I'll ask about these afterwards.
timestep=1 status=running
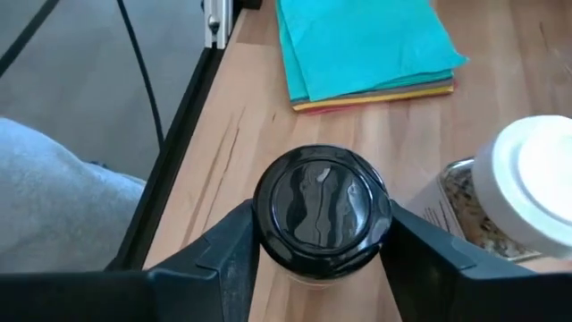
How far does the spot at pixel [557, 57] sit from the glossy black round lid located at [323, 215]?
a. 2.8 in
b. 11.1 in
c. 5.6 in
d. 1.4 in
b. 11.1 in
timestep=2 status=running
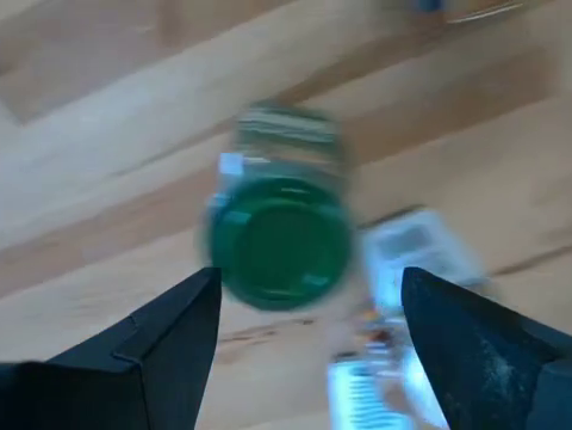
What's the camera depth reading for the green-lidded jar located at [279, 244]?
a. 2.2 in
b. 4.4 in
b. 4.4 in
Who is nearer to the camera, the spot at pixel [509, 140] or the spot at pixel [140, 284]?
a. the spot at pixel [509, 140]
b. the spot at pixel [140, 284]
a. the spot at pixel [509, 140]
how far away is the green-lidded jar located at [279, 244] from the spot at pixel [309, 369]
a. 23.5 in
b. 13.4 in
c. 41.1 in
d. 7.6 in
d. 7.6 in
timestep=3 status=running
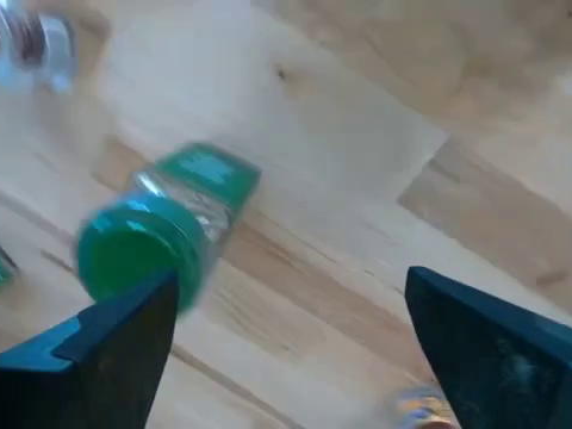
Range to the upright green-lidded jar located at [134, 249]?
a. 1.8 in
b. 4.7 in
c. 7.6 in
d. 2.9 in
b. 4.7 in
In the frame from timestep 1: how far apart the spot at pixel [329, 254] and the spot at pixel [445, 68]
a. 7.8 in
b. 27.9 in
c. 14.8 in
a. 7.8 in
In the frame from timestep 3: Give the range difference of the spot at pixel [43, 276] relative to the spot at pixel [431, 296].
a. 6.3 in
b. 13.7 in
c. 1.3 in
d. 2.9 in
a. 6.3 in
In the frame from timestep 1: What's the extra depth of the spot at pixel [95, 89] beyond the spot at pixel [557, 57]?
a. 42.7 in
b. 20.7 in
a. 42.7 in
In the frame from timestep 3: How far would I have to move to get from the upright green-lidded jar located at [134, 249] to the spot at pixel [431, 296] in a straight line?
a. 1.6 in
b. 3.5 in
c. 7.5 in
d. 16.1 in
b. 3.5 in
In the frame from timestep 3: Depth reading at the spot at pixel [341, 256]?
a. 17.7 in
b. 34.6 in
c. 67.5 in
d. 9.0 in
d. 9.0 in
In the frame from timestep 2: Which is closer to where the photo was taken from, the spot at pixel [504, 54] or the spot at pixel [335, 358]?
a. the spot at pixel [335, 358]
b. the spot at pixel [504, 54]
b. the spot at pixel [504, 54]
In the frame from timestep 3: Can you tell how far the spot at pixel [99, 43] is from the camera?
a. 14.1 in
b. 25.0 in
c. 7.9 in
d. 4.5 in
c. 7.9 in
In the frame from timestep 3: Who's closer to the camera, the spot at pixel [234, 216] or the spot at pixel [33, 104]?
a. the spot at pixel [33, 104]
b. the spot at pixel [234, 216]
b. the spot at pixel [234, 216]
